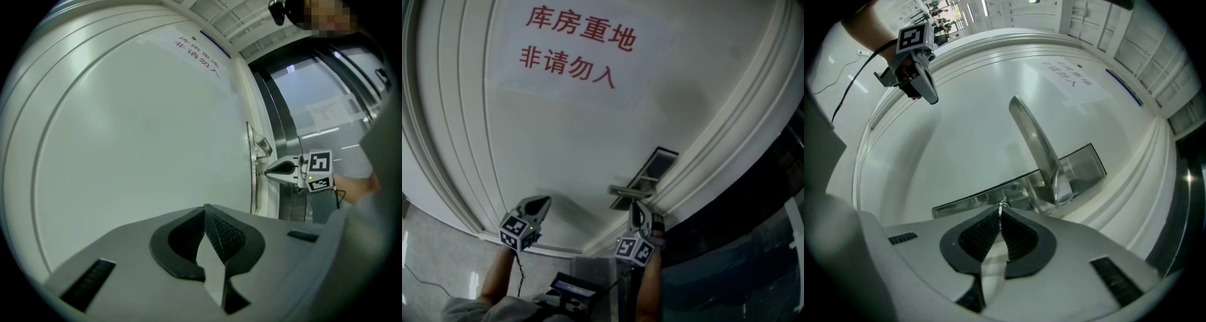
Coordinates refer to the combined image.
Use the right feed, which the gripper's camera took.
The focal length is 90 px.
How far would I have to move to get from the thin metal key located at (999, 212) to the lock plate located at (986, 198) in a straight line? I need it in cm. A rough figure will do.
about 5 centimeters
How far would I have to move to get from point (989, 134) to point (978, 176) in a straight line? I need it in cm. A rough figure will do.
about 8 centimeters
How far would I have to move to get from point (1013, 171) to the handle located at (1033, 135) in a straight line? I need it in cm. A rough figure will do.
about 8 centimeters
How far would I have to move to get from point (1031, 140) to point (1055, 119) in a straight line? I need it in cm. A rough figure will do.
about 13 centimeters
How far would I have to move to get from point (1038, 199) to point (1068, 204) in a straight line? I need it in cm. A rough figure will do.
about 5 centimeters
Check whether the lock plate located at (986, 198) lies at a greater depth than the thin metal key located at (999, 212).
yes
